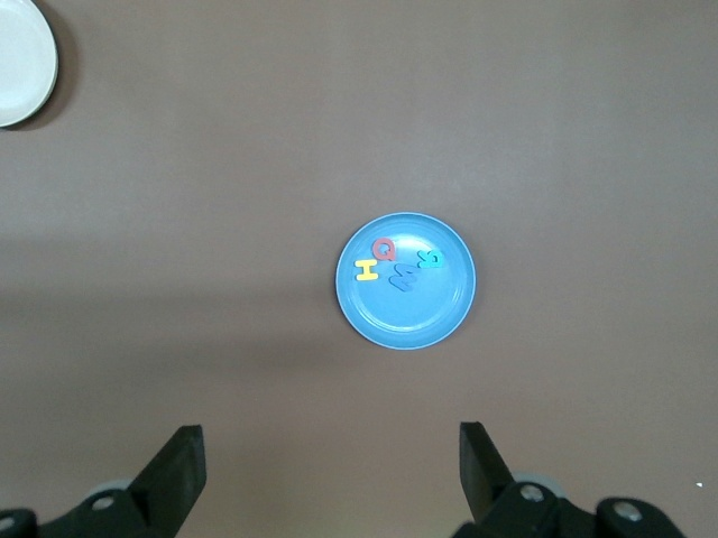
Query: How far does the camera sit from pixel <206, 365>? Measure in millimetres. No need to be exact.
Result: 661
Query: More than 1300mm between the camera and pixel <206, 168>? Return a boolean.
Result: false
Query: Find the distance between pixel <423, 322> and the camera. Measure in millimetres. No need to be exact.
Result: 635
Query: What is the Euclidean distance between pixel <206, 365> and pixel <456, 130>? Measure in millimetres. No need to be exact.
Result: 506
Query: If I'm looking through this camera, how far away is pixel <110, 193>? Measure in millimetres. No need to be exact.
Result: 637
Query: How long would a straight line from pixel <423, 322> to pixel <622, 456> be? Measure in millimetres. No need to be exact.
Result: 369
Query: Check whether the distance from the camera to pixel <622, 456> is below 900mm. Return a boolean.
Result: true
